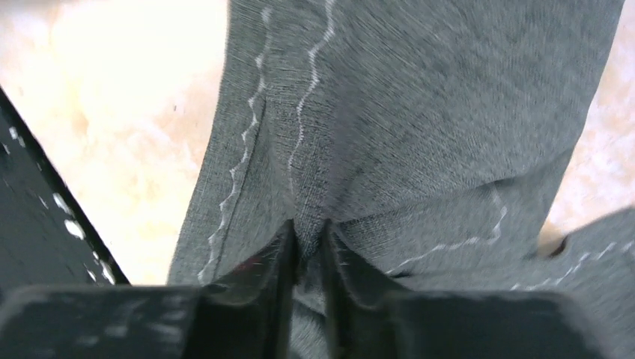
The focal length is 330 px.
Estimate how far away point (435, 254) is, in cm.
19.6
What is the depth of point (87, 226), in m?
0.192
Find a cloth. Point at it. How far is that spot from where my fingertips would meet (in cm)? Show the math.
Where the fingertips would meet: pixel (309, 226), depth ≈ 14.9 cm
Cloth: pixel (402, 108), depth ≈ 17.0 cm
Forward = object depth − fingertip depth = 17.0 − 14.9 = 2.1 cm
Right of the fingertips ≈ 4.9 cm
Down from the fingertips ≈ -5.9 cm
Total distance = √(forward² + right² + down²) = √(2.1² + 4.9² + (-5.9)²) = 8.0 cm
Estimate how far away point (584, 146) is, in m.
0.227
